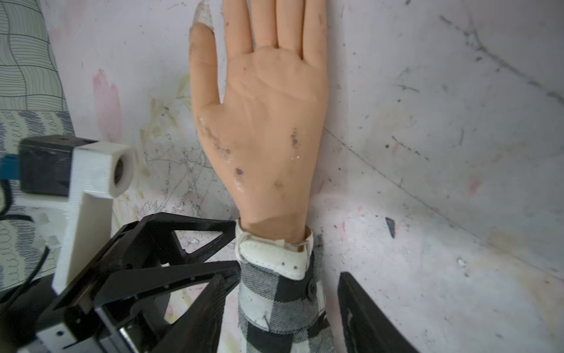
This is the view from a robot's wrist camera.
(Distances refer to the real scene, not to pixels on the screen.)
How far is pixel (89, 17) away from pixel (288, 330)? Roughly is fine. 19 inches
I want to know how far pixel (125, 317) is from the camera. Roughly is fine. 5 inches
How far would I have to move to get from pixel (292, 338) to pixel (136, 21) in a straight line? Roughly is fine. 13 inches
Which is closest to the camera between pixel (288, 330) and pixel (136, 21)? Pixel (288, 330)
